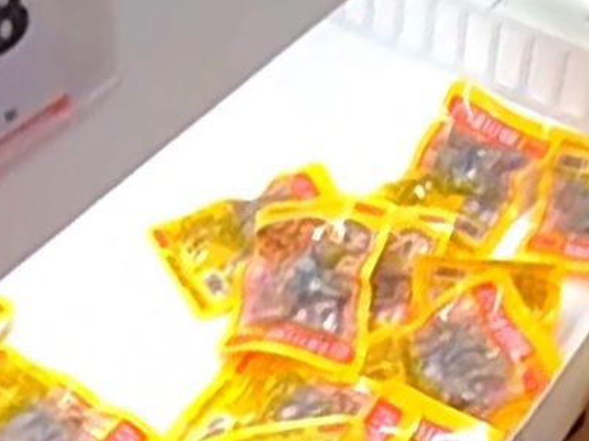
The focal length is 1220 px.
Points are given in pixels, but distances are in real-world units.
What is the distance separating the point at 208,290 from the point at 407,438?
0.160 m

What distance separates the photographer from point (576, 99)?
790 mm

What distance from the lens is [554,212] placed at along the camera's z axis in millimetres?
741

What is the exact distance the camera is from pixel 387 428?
2.058ft

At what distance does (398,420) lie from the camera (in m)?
0.634

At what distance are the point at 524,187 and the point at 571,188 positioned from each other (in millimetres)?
31

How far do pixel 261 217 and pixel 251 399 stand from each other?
12.2 cm

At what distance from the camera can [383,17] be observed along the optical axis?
884mm

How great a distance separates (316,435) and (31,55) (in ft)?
1.334

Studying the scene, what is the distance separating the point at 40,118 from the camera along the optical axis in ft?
0.831

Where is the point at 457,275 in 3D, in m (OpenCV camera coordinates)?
(0.093, 0.031, 0.692)

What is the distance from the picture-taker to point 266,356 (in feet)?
2.180

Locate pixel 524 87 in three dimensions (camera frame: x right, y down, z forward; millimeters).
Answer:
(156, -91, 814)

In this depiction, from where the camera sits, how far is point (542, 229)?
736mm

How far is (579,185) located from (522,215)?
44mm

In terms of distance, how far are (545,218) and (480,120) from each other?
0.273ft

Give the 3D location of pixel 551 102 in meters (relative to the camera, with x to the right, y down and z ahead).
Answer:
(0.173, -0.080, 0.805)

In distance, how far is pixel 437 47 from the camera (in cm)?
84.6
